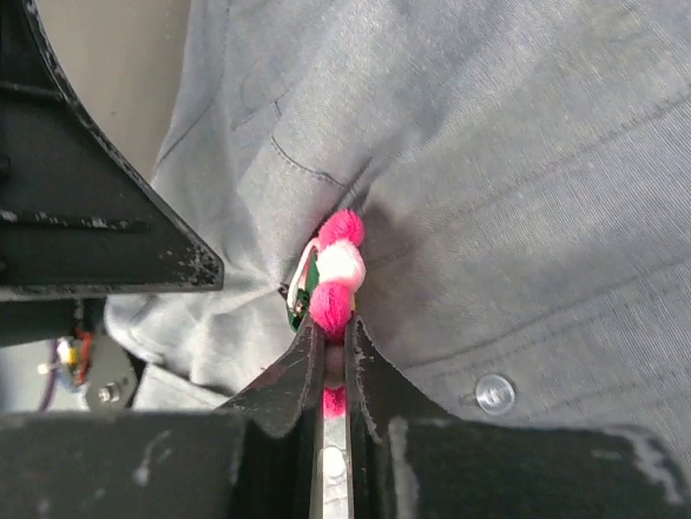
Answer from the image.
How far apart, point to point, are the spot at pixel (330, 7) and the spot at pixel (467, 144)? Give it in metres. Round it. Reply in plain English. -> Around 0.07 m.
how far is the spot at pixel (418, 225) from the spot at pixel (212, 288) in real life
Give it in metres. Round it. Reply in plain English. -> Somewhere around 0.09 m.
Give me the depth of the spot at pixel (455, 235). Give it in metres. Round it. Reply in plain English. -> It's roughly 0.14 m from the lens.
Depth check: which is nearer the camera, the spot at pixel (418, 225) or the spot at pixel (262, 335)? Reply in plain English. -> The spot at pixel (418, 225) is closer to the camera.
Estimate the distance between the camera and the spot at pixel (330, 7). Give it in metres. Round it. Reply in plain English. -> About 0.15 m from the camera.
